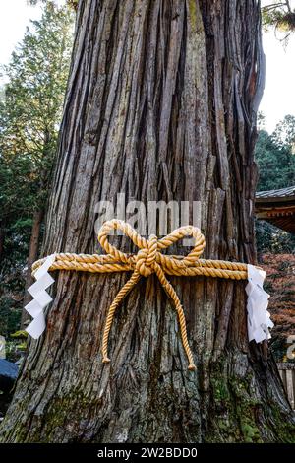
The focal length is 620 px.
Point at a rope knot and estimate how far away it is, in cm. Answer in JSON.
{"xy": [147, 257], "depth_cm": 357.8}
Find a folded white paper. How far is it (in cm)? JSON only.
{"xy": [39, 298], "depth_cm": 375.1}
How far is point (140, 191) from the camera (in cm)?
389.2
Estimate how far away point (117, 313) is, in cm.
369.0
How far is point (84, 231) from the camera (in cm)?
390.9
